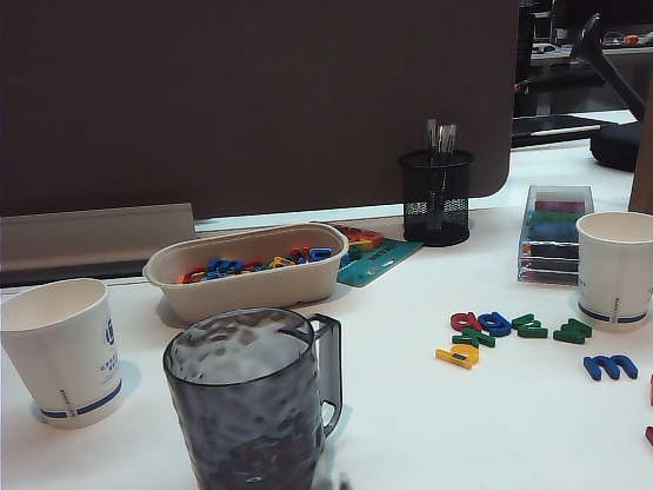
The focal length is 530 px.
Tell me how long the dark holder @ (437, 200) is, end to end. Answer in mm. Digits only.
109
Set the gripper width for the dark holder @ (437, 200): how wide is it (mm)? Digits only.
76
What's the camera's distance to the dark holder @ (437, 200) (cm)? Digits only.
63.0
